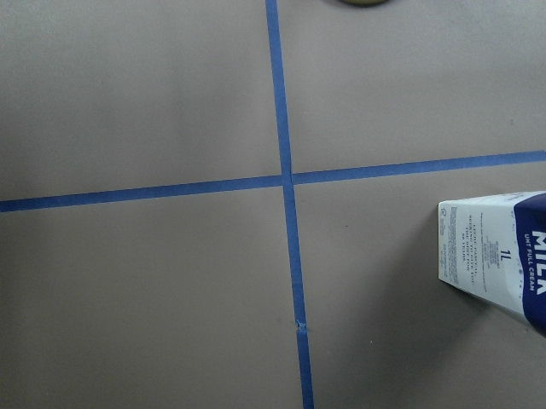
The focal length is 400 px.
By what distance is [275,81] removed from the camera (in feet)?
1.15

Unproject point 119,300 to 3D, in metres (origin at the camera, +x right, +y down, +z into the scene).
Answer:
(-0.138, 0.084, 0.357)

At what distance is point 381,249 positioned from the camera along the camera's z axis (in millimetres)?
357

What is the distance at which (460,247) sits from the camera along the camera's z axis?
31.8 cm

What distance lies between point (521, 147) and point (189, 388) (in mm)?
370

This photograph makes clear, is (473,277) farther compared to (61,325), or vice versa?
(61,325)

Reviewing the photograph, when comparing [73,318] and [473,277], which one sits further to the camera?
[73,318]

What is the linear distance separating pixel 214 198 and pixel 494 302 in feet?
0.76

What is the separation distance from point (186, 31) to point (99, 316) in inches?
10.45

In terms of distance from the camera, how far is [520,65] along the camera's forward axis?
0.35 metres

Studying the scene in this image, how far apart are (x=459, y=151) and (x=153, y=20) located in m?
0.29

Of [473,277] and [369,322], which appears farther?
[369,322]

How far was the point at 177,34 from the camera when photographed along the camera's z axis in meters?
0.35

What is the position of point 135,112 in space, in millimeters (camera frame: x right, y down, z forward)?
(-122, -84, 349)

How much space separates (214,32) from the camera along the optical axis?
347 millimetres

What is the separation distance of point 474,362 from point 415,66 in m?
0.27

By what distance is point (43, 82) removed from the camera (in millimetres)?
347

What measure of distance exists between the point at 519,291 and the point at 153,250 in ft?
0.93

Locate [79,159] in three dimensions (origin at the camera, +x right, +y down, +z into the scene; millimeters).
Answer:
(-171, -42, 351)

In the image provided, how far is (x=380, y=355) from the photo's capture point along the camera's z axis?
362 millimetres

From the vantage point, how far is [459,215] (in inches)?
12.49
